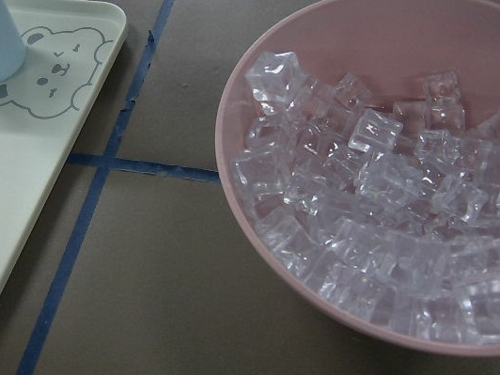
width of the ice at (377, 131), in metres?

0.024 metres

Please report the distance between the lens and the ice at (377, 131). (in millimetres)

265 millimetres

